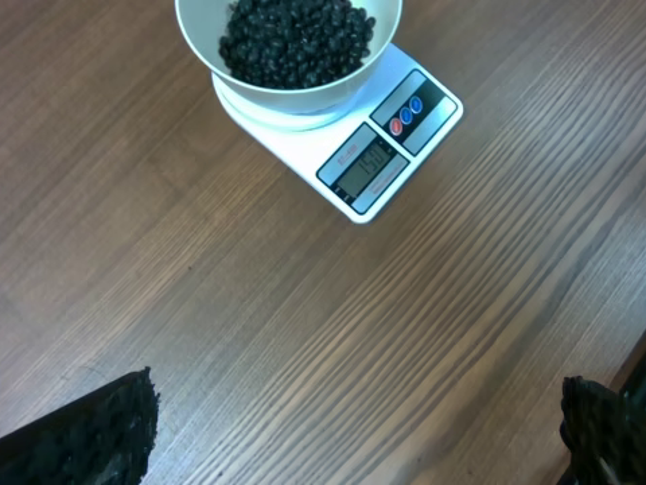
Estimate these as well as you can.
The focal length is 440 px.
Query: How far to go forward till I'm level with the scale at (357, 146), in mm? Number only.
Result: 313
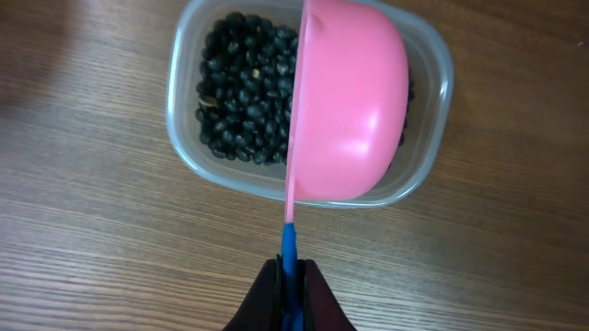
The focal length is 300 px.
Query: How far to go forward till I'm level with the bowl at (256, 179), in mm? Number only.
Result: 88
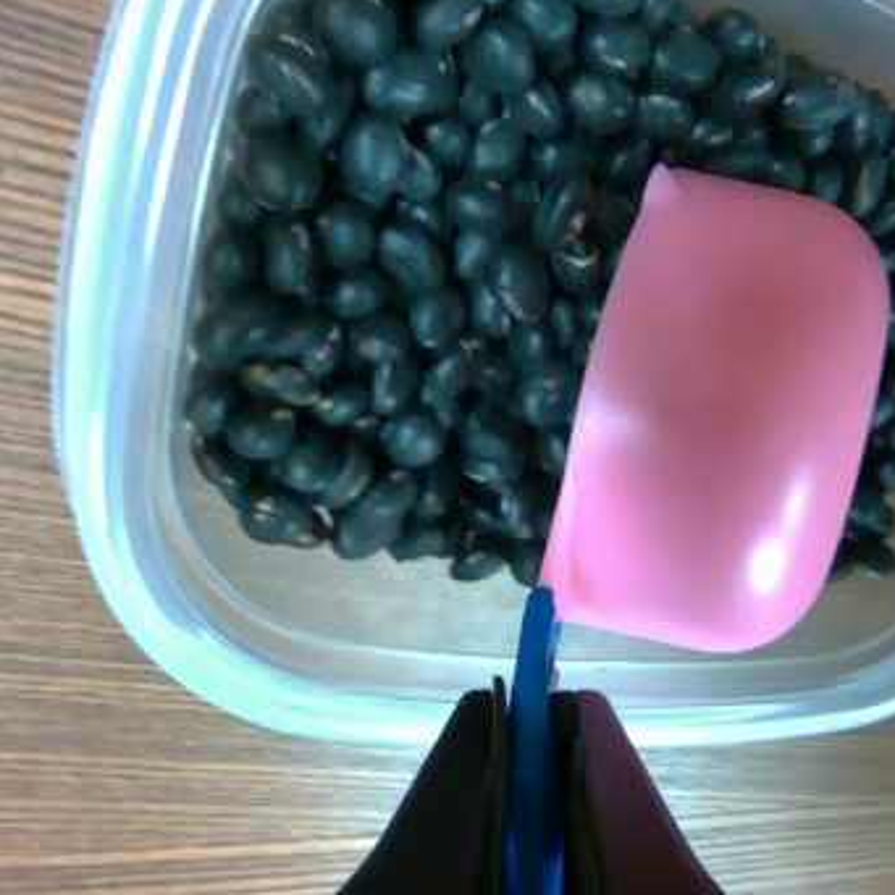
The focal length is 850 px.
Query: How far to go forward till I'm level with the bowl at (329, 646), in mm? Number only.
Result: 82
